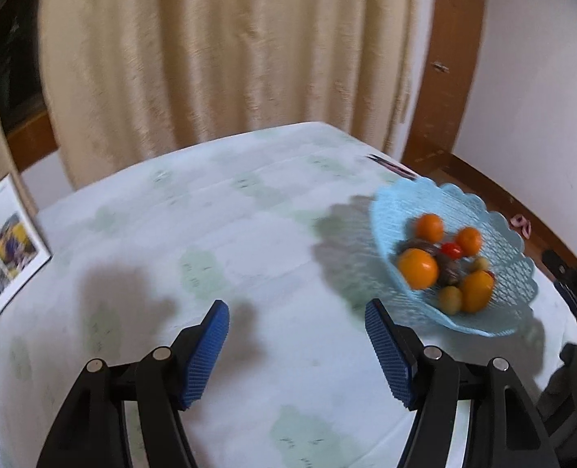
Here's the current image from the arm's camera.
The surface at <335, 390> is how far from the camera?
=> 16.4 cm
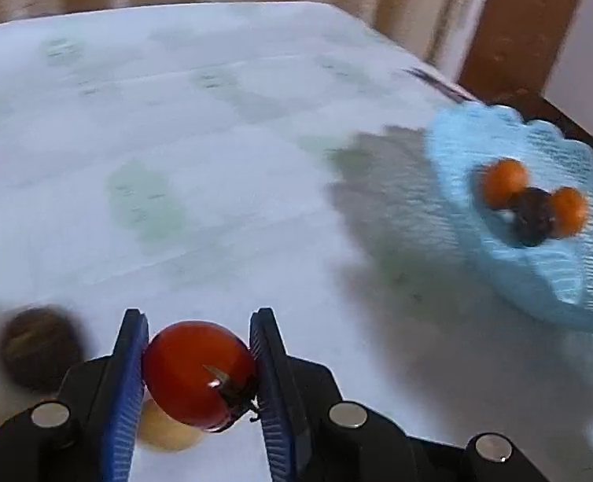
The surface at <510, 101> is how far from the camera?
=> 206.4 cm
